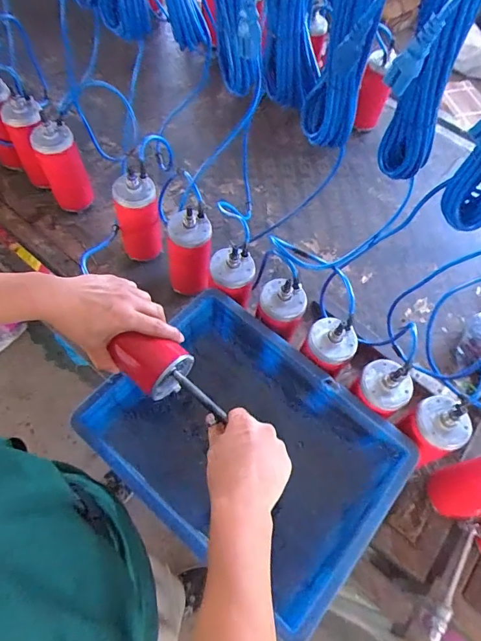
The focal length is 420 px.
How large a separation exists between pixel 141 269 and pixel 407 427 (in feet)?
1.890

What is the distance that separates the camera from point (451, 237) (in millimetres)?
950

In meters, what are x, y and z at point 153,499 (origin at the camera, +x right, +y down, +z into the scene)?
(-0.110, 0.225, 0.529)

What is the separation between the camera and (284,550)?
58.3 cm

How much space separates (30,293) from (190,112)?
2.459 feet

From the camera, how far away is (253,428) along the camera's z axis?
471mm

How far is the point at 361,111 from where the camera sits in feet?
3.772

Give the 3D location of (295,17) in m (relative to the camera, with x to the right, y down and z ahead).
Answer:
(0.066, -0.364, 0.504)

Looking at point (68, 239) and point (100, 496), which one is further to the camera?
point (68, 239)

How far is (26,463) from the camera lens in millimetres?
423

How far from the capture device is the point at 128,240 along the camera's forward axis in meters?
0.801

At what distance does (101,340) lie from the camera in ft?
1.737

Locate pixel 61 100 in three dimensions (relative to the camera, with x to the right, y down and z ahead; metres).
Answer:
(-0.422, -0.521, 0.994)

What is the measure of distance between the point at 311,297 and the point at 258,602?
1.980ft

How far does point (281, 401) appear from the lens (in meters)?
0.654

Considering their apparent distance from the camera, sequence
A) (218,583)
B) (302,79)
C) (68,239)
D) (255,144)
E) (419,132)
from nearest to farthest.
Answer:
(218,583) < (419,132) < (302,79) < (68,239) < (255,144)

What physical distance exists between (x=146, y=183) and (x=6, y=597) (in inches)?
24.70

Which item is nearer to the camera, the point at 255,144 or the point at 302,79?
the point at 302,79

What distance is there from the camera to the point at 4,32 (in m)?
0.884

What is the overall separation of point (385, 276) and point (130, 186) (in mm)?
557

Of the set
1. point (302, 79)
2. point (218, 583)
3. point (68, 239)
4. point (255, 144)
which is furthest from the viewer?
point (255, 144)

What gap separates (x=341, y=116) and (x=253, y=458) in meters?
0.443

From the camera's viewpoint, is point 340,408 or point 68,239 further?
point 68,239
